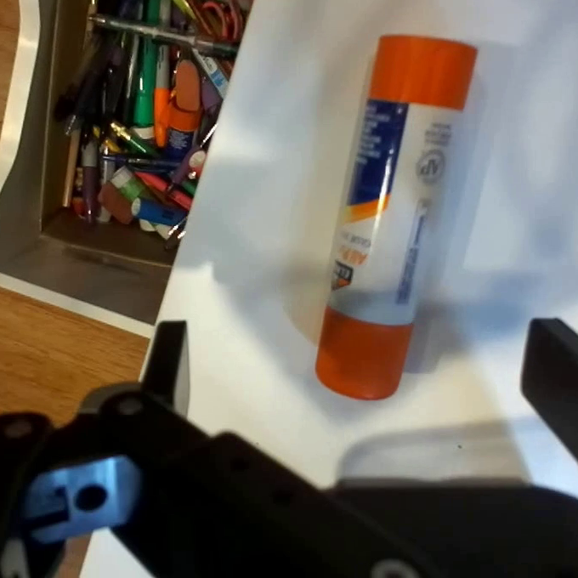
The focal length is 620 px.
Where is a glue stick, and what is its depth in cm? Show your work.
Pixel: (397, 213)
Opposite edges: (349, 397), (430, 38)
Apparent size = √((430 - 349)² + (397 - 38)²) = 368 px
True size ≈ 10.8 cm
Distance from the camera = focal length · true size / apparent size = 620 · 10.8 / 368 = 18.2 cm
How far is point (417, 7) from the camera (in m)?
0.196
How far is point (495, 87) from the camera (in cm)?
19.8
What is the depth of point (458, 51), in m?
0.171
